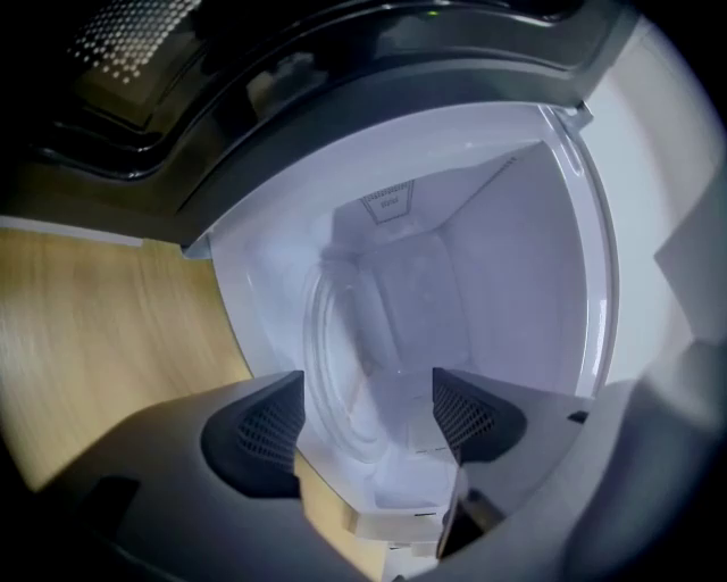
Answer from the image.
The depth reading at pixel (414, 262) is 33.0 centimeters.
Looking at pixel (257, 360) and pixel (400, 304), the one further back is pixel (400, 304).
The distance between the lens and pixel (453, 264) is 30.7 centimeters.
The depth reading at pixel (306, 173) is 6.2 centimeters.
